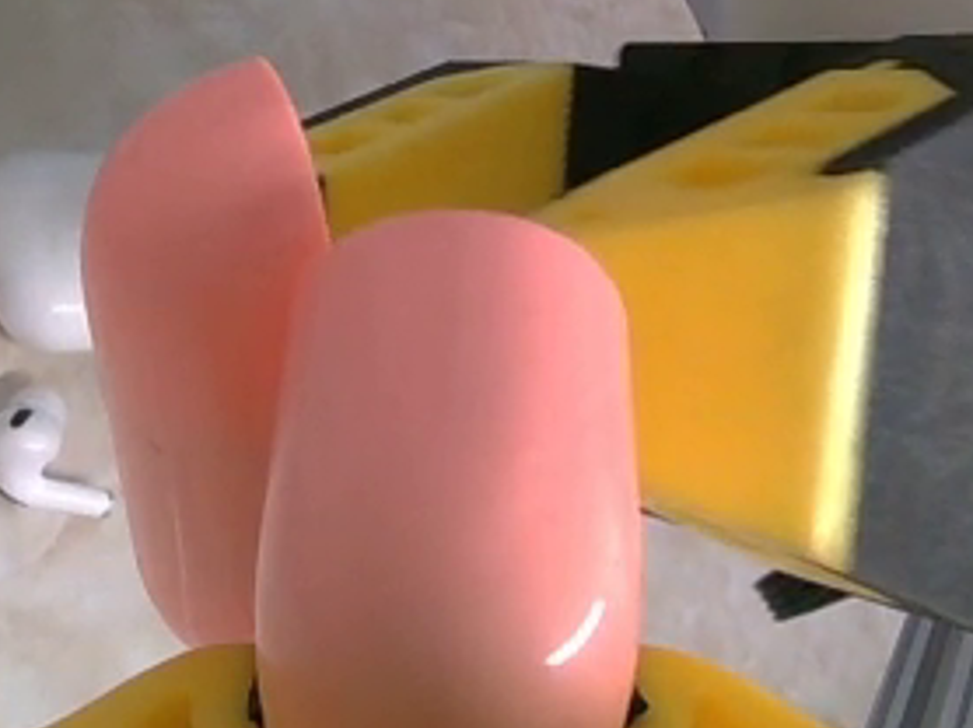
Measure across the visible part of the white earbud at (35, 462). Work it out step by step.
Actual size ≈ 2.6 cm
Opposite edges: (4, 403), (62, 511)
Size in the image = sqrt((62 - 4)^2 + (511 - 403)^2) = 123 px
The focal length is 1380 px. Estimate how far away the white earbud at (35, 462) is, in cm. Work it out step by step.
Distance from the camera = focal length * actual size / size in the image = 1380 * 2.6 / 123 = 29.2 cm
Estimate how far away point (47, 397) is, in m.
0.283
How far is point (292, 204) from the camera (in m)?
0.093
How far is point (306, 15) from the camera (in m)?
0.425
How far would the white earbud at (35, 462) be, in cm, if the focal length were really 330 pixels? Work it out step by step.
Distance from the camera = focal length * actual size / size in the image = 330 * 2.6 / 123 = 7.0 cm
